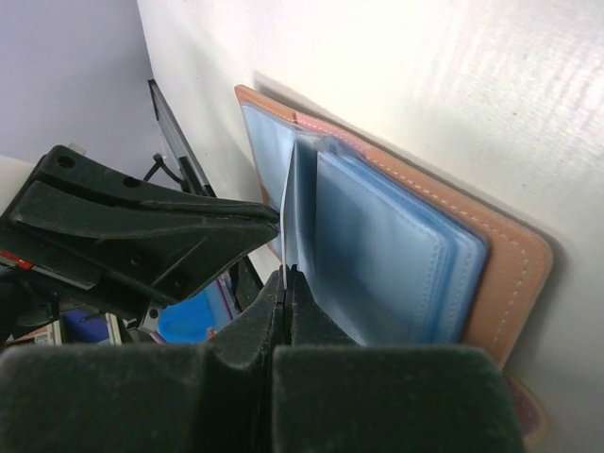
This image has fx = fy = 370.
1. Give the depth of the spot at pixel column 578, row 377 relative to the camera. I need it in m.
0.075 metres.
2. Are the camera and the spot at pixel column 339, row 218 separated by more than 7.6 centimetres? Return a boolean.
true
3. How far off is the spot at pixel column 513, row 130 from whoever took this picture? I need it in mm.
72 millimetres from the camera.
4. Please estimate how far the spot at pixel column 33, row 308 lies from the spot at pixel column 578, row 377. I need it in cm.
Approximately 27.8 centimetres.
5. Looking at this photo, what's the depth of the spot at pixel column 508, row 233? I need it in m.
The depth is 0.076 metres.
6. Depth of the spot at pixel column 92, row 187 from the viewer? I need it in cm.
Maybe 18.9 centimetres.
